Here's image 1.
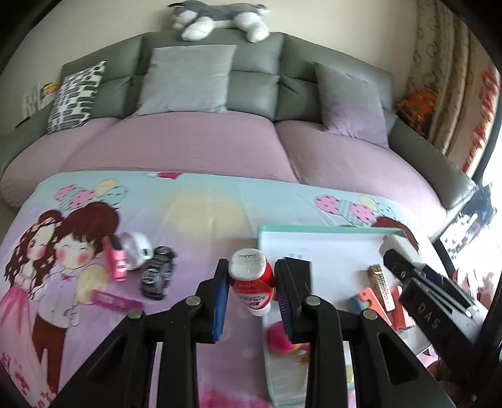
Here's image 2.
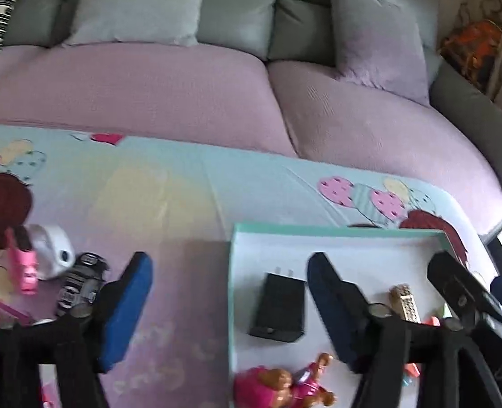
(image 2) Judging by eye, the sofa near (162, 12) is 60 centimetres from the camera.
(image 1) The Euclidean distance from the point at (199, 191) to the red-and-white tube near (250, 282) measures 27 centimetres.
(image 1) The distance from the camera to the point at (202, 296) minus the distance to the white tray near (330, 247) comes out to -20 centimetres.
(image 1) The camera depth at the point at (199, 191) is 34 centimetres.
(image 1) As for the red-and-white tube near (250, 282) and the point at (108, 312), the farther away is the point at (108, 312).
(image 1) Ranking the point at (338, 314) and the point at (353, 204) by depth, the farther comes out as the point at (353, 204).
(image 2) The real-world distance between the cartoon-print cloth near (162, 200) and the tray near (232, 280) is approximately 12 centimetres.
